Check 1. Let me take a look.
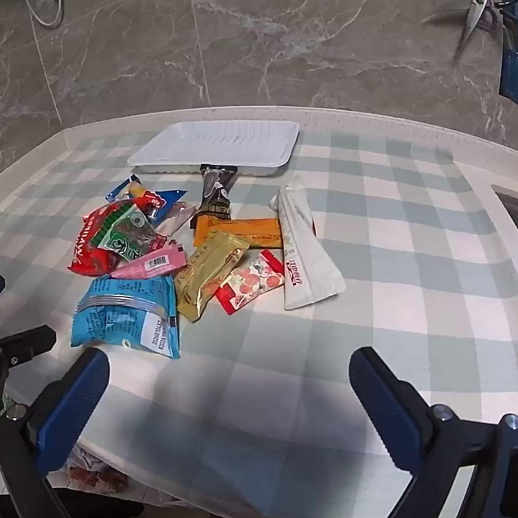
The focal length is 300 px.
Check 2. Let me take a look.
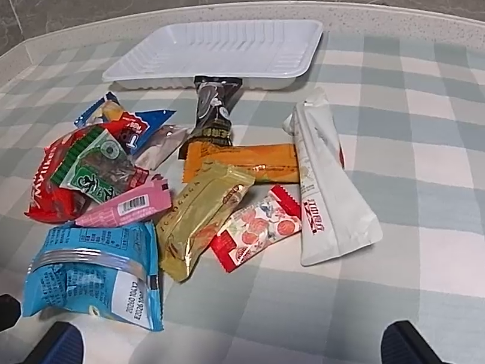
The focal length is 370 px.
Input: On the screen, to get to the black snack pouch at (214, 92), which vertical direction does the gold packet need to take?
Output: Up.
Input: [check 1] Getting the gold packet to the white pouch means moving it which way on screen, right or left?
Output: Right.
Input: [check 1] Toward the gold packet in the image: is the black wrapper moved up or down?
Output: Down.
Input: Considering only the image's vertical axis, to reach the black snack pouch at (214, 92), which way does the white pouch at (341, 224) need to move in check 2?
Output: Up.
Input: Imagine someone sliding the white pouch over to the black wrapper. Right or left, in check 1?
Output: Left.
